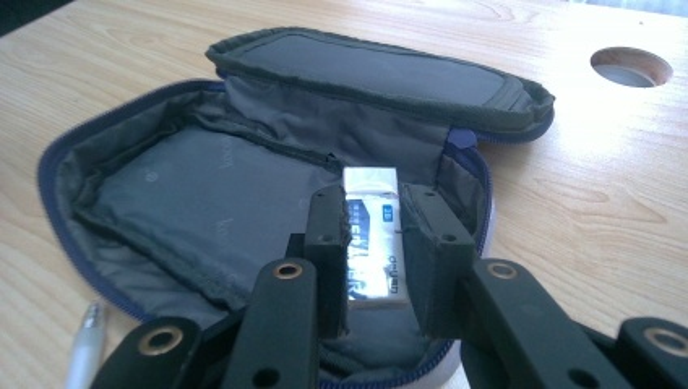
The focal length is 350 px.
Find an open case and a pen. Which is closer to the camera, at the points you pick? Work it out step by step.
Open case: pixel (187, 201), depth ~ 19.8 cm
Pen: pixel (86, 344), depth ~ 15.4 cm
Compare the depths: 15.4 < 19.8
Closer: pen
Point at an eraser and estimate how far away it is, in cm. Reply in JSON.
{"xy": [372, 235], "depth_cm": 9.4}
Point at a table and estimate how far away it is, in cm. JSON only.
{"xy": [599, 201], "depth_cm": 18.5}
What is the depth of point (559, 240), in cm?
17.4
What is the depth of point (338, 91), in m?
0.197
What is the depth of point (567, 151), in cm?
20.8
